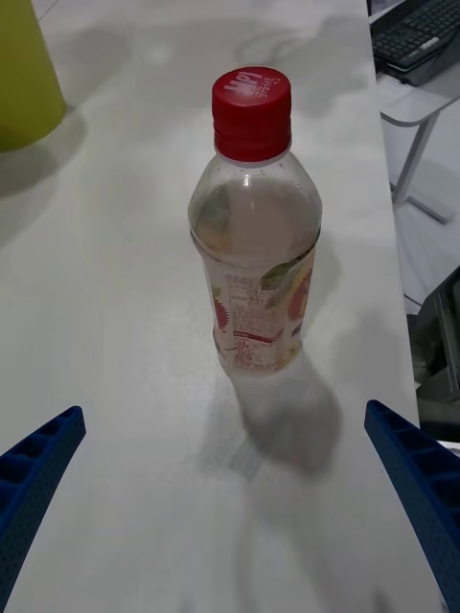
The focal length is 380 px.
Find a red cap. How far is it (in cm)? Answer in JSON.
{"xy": [253, 113], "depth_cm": 13.3}
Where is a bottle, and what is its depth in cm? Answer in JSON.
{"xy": [256, 224], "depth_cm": 16.7}
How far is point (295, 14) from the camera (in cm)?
64.4
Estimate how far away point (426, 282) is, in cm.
127.0
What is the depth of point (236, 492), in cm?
25.8
